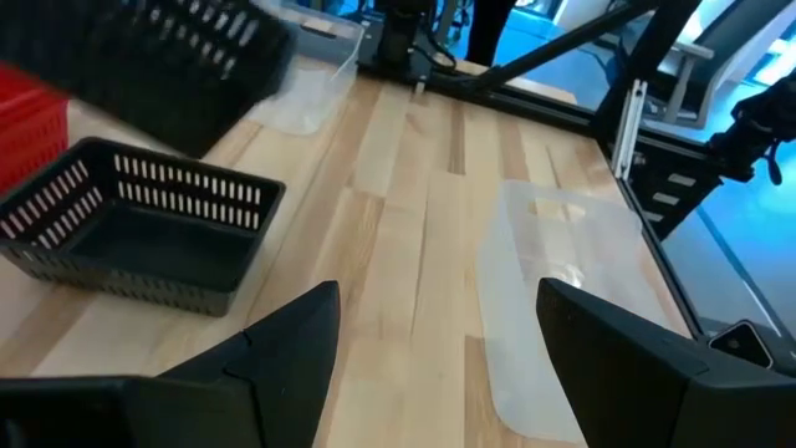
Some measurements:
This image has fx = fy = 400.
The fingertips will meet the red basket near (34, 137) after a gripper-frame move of thirty centimetres left, one centimetre up and twenty-three centimetres forward.
